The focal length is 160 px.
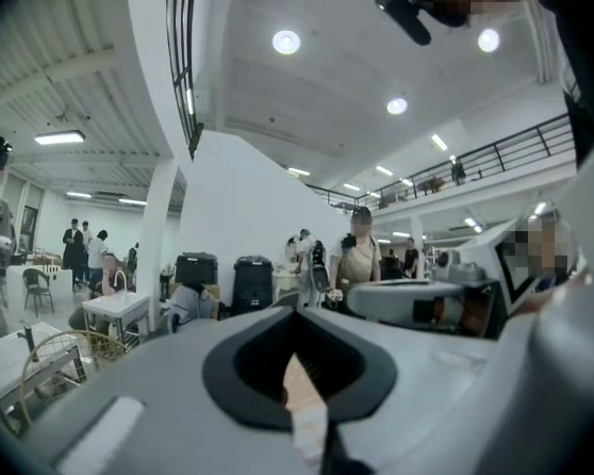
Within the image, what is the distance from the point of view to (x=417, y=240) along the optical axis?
153.36 inches

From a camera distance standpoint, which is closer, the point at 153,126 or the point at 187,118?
the point at 153,126

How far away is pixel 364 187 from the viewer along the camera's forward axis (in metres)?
8.54

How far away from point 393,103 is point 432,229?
3734 mm

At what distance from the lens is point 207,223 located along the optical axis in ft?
8.40

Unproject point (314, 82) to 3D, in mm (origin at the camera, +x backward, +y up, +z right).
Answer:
(-3384, 4423, 572)

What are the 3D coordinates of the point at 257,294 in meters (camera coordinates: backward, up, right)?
(-2.157, -0.812, -0.557)

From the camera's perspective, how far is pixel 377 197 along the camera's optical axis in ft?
19.46

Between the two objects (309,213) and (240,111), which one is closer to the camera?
(309,213)

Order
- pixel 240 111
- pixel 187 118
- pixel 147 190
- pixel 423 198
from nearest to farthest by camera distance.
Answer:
pixel 187 118 → pixel 147 190 → pixel 423 198 → pixel 240 111

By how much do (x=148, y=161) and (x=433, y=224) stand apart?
7.03m

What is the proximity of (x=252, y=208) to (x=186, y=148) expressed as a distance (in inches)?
62.49

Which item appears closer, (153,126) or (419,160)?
(153,126)

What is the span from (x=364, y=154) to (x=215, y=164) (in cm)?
630.5

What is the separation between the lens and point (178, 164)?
1.85 meters

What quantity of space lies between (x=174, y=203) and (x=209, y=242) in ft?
9.21

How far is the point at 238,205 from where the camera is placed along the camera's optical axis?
2860mm

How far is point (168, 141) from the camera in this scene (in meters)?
1.35

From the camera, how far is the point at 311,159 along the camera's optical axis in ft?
23.41

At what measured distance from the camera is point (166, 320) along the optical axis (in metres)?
1.78

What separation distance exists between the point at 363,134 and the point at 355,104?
1430 millimetres

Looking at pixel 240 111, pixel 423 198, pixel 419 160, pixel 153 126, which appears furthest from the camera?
pixel 419 160

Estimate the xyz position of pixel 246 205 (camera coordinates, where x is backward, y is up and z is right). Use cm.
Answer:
(-293.3, 62.5, -97.5)
